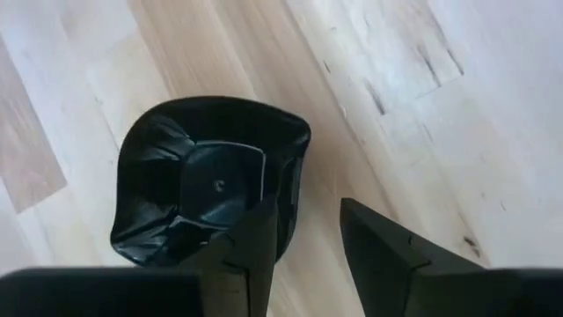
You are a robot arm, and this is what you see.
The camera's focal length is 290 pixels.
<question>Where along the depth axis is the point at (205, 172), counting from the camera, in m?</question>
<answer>approx. 0.122 m</answer>
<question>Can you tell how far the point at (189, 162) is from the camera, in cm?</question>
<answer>approx. 12.3 cm</answer>
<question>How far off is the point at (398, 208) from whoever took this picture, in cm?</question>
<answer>approx. 13.7 cm</answer>
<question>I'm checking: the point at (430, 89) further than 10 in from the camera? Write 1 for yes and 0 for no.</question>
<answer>0</answer>
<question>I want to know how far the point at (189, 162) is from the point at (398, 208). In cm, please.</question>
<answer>approx. 9.9 cm</answer>
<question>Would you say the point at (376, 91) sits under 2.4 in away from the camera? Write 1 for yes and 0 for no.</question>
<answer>0</answer>
